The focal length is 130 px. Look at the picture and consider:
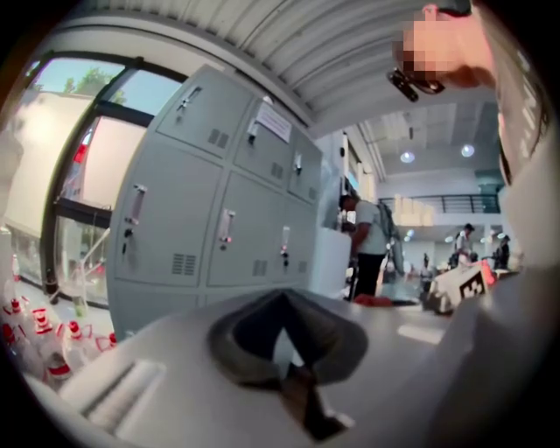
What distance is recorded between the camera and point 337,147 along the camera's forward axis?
2.31m

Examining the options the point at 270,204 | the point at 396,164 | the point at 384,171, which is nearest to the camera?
the point at 270,204

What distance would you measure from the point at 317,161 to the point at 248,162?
1.851 ft

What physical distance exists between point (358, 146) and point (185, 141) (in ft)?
18.06

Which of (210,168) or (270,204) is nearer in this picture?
(210,168)

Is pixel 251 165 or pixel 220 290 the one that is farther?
pixel 251 165

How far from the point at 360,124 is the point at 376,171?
116.93 inches

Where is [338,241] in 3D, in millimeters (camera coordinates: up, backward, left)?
(-130, -940, -427)

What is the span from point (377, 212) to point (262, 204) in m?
1.25

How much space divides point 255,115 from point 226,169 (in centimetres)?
33.1

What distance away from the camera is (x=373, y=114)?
104.2 centimetres

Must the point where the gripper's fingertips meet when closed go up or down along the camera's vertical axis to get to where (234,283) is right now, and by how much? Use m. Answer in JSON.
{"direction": "down", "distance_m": 0.171}

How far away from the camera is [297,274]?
705 millimetres

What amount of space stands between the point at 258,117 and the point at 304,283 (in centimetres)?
93.0

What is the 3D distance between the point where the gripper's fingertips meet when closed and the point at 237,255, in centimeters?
40.8

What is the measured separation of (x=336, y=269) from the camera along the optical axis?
946 millimetres

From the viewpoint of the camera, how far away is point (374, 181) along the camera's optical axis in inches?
220.16

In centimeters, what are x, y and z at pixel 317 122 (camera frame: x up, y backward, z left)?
(130.9, -143.6, -46.6)

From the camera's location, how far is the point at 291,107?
4.253ft

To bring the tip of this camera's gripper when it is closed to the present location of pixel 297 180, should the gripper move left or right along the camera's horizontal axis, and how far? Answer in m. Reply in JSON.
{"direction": "right", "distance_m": 0.085}

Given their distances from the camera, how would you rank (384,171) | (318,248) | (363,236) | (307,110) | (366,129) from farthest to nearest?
1. (384,171)
2. (366,129)
3. (307,110)
4. (363,236)
5. (318,248)

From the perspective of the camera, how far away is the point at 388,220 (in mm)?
1145

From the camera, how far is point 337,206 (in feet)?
4.20

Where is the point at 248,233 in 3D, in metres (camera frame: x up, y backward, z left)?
(-0.037, -0.505, 0.129)

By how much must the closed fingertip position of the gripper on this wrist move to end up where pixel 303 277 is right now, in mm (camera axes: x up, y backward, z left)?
(-268, -635, -123)

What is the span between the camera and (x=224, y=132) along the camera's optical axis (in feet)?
1.40

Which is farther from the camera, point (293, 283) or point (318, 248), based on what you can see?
point (318, 248)
